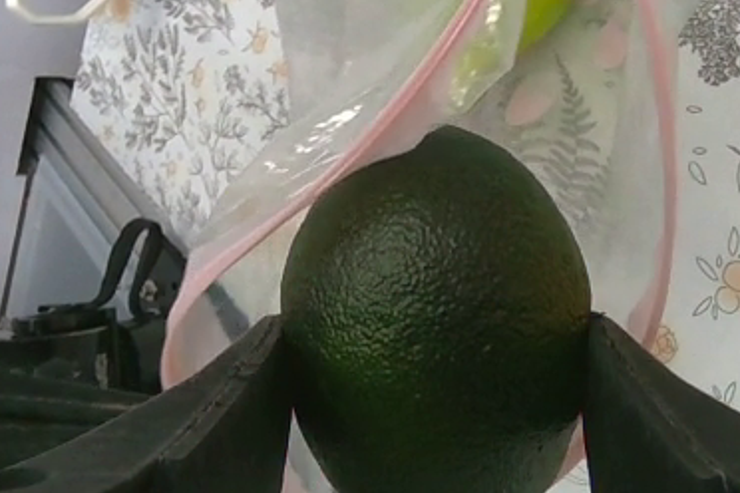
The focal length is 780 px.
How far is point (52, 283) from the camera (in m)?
0.675
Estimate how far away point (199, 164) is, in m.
0.510
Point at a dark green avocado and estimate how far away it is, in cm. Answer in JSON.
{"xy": [436, 332], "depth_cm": 12.2}
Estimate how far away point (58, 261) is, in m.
0.666
